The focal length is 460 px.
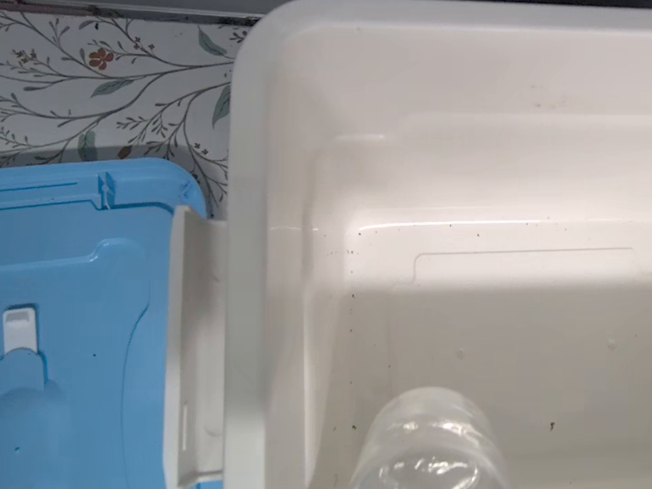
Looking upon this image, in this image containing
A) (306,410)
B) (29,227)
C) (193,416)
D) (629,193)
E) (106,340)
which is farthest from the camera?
(29,227)

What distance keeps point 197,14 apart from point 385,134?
22.8 cm

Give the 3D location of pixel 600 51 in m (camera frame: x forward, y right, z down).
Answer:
(0.183, 0.117, -0.077)

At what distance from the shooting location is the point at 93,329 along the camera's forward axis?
33.9 centimetres

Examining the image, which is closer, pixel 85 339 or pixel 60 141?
pixel 85 339

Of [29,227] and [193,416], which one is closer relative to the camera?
[193,416]

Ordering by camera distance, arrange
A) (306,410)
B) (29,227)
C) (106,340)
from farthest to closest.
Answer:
(29,227) → (106,340) → (306,410)

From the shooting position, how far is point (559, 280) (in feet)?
1.027

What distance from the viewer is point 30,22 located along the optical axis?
1.340ft

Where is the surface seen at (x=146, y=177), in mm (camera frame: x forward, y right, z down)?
(353, -114, -40)

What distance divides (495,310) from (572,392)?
78 millimetres

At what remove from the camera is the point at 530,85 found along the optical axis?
8.08 inches

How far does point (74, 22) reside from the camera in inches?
15.97

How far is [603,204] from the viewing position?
0.306 meters

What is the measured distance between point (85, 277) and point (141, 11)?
194 mm

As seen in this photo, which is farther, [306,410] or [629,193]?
[629,193]

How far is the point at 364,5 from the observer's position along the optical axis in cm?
18.8

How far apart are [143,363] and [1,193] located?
0.141 meters

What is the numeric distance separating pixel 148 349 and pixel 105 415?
45 mm

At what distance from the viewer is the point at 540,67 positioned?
0.194 m

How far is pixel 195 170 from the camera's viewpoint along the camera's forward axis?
0.366m

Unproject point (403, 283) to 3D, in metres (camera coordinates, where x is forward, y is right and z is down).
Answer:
(0.326, 0.057, 0.026)

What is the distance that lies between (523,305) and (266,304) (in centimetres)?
22.0
